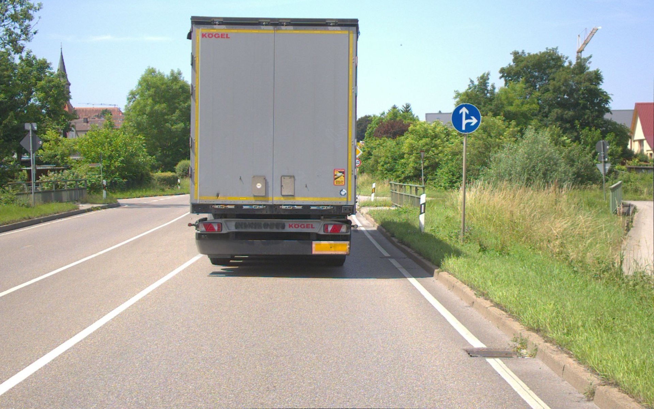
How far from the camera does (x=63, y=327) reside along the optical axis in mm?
11843

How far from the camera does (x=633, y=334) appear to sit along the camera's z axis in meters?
9.70

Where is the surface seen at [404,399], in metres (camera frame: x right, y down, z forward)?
(0.56, 1.39, 8.19)

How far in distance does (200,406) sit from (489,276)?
25.1 feet

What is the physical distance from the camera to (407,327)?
12.1 metres

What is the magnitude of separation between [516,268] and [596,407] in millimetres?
9119

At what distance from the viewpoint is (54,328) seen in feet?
38.7

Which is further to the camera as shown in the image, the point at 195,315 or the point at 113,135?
the point at 113,135

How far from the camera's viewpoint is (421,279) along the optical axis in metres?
17.8

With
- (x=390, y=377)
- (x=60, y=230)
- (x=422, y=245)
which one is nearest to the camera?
(x=390, y=377)

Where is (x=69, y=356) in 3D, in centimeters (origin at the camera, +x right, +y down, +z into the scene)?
(-218, 132, 995)

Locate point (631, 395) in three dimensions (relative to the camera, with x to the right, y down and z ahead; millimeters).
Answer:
(2020, 1277, 7681)

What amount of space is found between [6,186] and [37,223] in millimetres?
10046

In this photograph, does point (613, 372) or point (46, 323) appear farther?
point (46, 323)

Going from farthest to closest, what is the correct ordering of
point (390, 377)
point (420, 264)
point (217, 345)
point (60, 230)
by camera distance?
point (60, 230) > point (420, 264) > point (217, 345) > point (390, 377)

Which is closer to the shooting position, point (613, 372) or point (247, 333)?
point (613, 372)

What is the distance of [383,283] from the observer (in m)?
17.3

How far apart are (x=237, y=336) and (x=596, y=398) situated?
4334 mm

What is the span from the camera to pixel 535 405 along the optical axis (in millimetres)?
7908

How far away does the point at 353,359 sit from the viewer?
9.94 meters

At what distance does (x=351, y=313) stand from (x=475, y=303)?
189 centimetres

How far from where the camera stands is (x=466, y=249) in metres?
20.8

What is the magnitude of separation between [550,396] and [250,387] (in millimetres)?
2152
